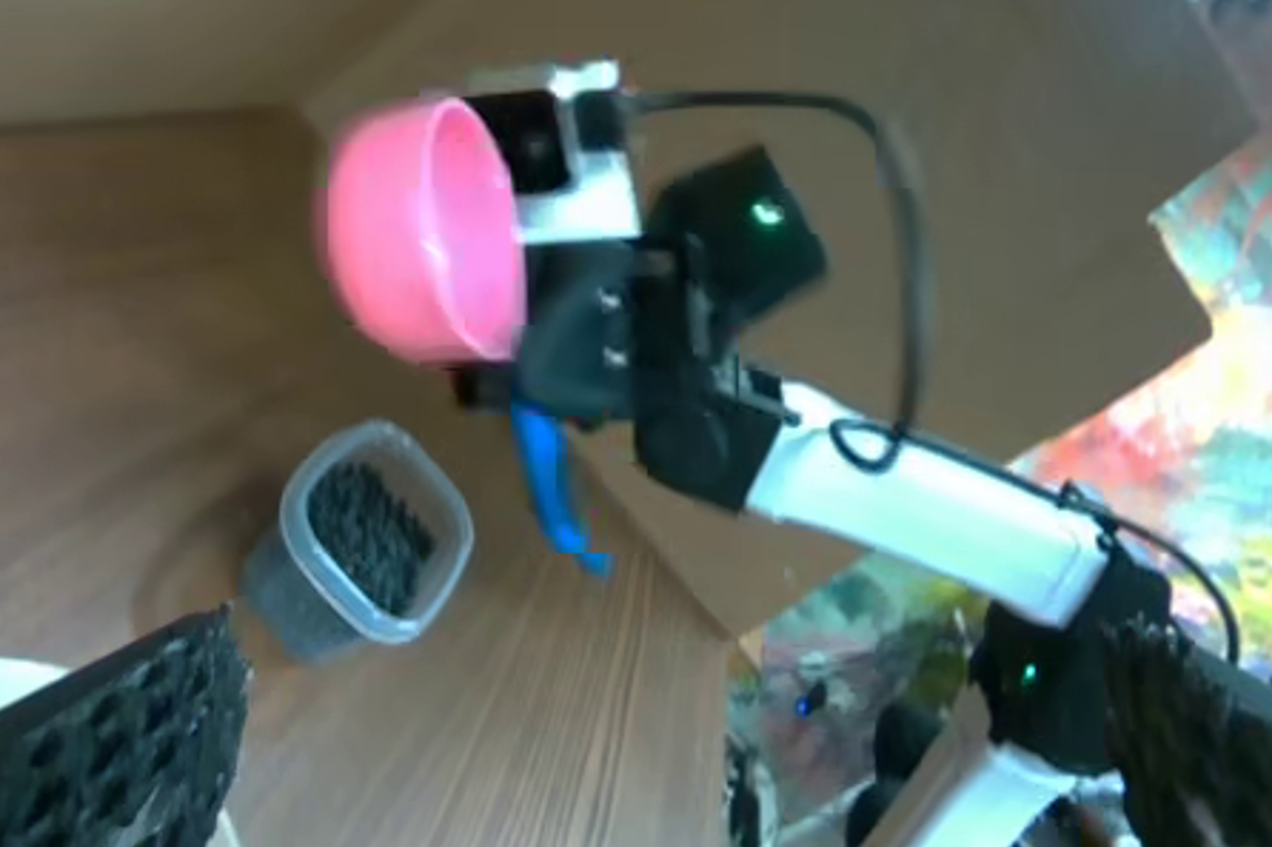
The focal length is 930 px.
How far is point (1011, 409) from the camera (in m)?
1.042
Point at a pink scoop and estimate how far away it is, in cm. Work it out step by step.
Pixel: (423, 232)
Endpoints: (405, 107), (437, 364)
Size in pixels = √((437 − 405)² + (364 − 107)²) = 259 px
True size ≈ 7.0 cm
Distance from the camera = focal length × true size / size in pixels = 930 × 7.0 / 259 = 25.1 cm
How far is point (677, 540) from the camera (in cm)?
111.3
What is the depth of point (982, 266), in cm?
99.1
